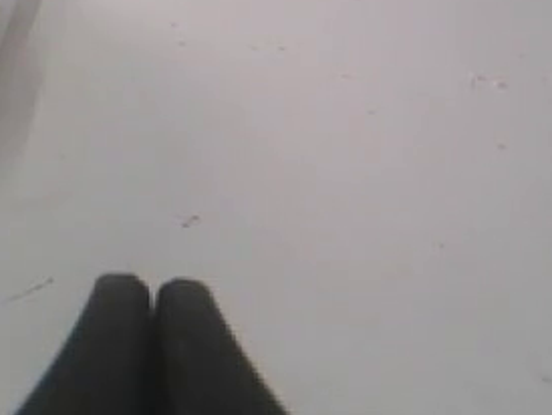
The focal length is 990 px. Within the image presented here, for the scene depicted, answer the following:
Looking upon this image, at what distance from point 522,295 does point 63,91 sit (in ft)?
0.616

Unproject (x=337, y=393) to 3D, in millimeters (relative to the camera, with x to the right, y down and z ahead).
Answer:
(18, 55, 311)

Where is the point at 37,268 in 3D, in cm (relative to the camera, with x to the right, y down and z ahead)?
(-7.8, 2.1, 32.5)

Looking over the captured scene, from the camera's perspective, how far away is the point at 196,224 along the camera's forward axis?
13.89 inches

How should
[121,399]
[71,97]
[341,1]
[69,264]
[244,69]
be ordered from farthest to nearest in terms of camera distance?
[341,1] → [244,69] → [71,97] → [69,264] → [121,399]

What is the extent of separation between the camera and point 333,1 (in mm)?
478

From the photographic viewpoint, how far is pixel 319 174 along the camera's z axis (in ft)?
1.257

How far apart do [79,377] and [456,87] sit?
0.368m

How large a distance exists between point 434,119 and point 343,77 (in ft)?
0.138

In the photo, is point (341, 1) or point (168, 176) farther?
point (341, 1)

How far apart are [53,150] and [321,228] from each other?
0.103 metres

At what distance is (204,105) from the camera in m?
0.403

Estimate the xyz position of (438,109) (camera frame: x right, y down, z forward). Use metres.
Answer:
(0.067, -0.041, 0.426)

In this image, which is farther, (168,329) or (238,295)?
(238,295)

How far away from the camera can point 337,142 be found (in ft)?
1.309

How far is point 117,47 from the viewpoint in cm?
42.2

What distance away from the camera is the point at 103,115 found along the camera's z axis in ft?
1.269

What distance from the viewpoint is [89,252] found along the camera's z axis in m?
0.334

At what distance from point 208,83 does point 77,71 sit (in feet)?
0.182

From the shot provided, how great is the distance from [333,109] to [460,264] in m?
0.089

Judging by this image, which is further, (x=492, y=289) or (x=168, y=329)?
(x=492, y=289)

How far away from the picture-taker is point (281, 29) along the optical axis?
0.452 metres

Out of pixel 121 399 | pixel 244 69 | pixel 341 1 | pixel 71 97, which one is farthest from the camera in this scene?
pixel 341 1
